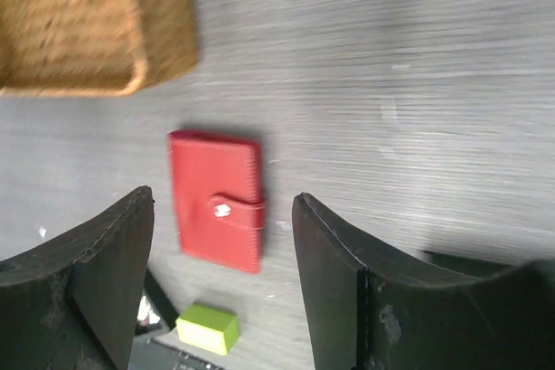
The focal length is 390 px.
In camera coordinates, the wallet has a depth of 11.0 inches.
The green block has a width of 1.4 inches.
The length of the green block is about 2.2 inches.
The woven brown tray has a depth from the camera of 13.4 inches.
